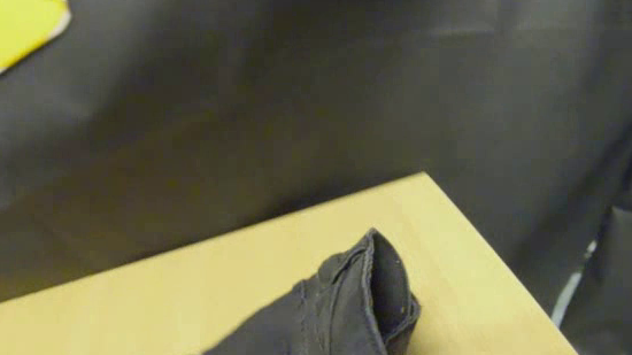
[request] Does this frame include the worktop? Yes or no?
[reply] yes
